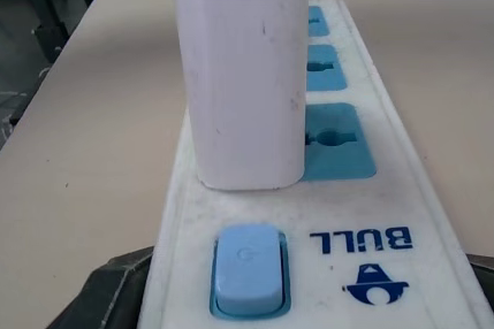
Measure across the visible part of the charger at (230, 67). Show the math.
Physical size: about 2.1 cm
Edges: (183, 67), (306, 67)
Size in pixels = 306 - 183 = 123 px
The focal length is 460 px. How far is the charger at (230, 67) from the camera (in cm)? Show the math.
Depth = focal length * physical size / size in pixels = 460 * 2.1 / 123 = 7.9 cm
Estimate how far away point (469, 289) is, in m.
0.07
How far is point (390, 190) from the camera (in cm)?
8.9
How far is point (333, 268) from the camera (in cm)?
7.5
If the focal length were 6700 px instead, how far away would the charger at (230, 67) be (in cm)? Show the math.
Depth = focal length * physical size / size in pixels = 6700 * 2.1 / 123 = 114.4 cm
